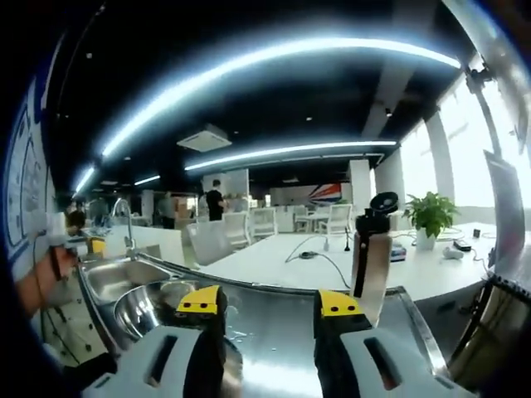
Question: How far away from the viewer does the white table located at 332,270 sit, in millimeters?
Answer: Around 665 mm.

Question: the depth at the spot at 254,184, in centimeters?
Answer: 504.3 cm.

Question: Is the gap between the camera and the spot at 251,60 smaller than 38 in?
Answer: No

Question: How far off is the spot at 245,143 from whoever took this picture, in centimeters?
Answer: Maybe 414.0 cm.

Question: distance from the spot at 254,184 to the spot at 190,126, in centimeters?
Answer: About 252.4 cm apart.

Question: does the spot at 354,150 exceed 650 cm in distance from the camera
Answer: No

